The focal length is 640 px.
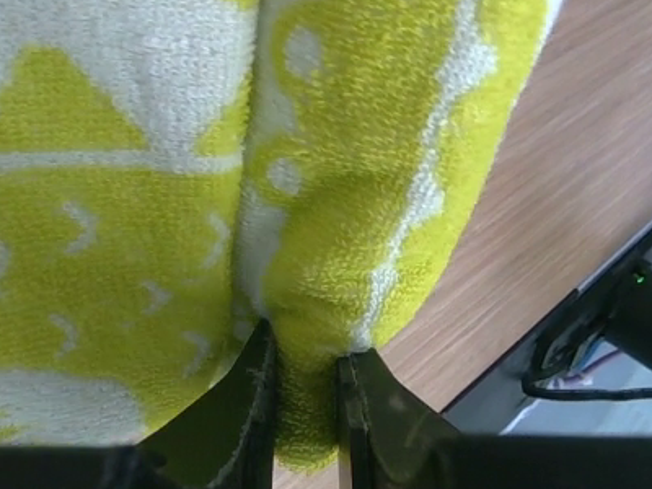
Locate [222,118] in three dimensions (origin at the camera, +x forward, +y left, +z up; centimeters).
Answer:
(11.2, 1.8, 2.2)

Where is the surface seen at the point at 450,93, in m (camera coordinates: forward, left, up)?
(0.099, -0.019, 0.023)

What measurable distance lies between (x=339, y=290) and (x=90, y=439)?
72 millimetres

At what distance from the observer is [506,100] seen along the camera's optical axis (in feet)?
0.35

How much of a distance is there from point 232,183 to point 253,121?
0.01 metres

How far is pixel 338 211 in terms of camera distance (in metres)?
0.11

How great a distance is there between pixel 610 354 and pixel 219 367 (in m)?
0.42

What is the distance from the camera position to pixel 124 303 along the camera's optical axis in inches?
4.85

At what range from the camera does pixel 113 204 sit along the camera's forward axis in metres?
0.11

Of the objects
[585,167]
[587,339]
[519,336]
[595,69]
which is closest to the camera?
[595,69]

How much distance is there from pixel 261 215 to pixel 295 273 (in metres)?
0.01

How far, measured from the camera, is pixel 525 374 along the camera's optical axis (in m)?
0.43

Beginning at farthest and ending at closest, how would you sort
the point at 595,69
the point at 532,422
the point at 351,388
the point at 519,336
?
the point at 532,422 → the point at 519,336 → the point at 595,69 → the point at 351,388

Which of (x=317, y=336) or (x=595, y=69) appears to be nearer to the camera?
(x=317, y=336)

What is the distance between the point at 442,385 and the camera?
33.7 centimetres

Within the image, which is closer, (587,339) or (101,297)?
(101,297)

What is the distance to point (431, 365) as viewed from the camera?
307 mm

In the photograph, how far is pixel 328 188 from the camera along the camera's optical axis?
112mm

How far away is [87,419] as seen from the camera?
0.14 m

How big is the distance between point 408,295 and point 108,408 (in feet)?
0.23

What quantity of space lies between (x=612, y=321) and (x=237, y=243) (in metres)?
0.40

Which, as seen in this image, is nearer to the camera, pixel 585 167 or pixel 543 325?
pixel 585 167

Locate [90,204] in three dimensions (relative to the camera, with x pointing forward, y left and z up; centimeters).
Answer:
(10.8, 4.0, 0.7)
